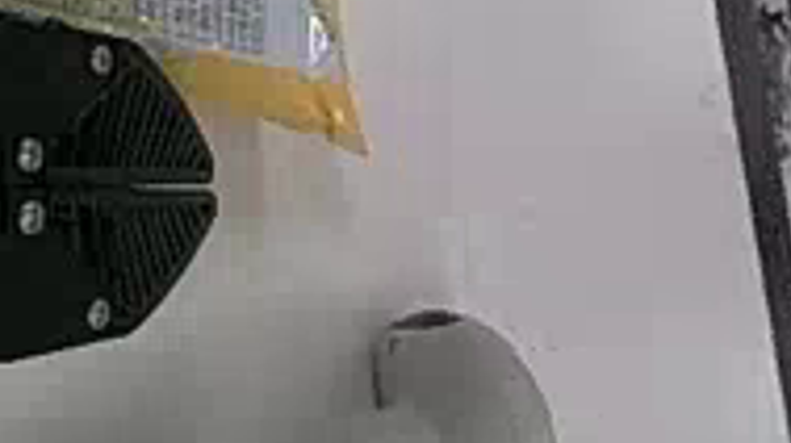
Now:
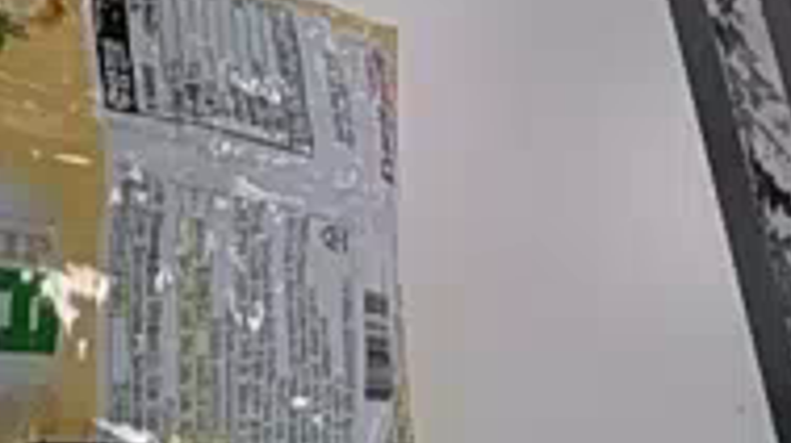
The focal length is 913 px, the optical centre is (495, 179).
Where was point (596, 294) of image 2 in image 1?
out of view
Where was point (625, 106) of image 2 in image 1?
out of view
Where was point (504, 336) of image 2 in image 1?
out of view
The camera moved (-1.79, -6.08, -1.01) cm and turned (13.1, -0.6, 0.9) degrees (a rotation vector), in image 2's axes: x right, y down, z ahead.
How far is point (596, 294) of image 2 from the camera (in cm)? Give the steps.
Same point in image 1: out of view, so can't triangulate
Depth ≈ 45.3 cm
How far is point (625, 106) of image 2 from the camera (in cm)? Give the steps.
Same point in image 1: out of view, so can't triangulate
Depth ≈ 53.8 cm
